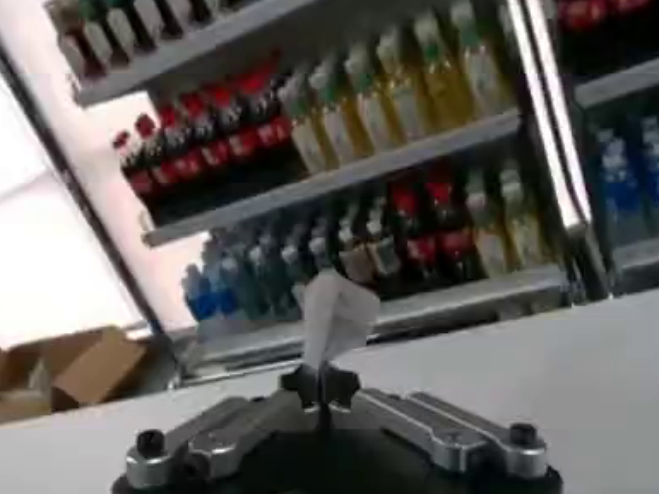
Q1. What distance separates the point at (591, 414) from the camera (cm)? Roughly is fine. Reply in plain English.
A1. The camera's distance to the point at (591, 414) comes out to 31 cm.

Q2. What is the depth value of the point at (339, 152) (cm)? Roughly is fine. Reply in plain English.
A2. The picture puts the point at (339, 152) at a depth of 117 cm.

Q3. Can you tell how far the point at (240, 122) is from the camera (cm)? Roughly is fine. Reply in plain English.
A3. Seen from the camera, the point at (240, 122) lies at a depth of 120 cm.

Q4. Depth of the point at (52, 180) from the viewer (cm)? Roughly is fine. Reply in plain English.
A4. Judging by eye, the point at (52, 180) is 215 cm from the camera.

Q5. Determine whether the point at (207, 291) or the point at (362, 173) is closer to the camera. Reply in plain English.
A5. Comparing how far the point at (207, 291) and the point at (362, 173) are from the camera, the nearer is the point at (362, 173).

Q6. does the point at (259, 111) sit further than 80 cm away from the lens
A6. Yes

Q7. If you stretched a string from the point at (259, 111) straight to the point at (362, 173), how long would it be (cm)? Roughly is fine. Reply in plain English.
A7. Straight-line distance, the point at (259, 111) to the point at (362, 173): 25 cm.

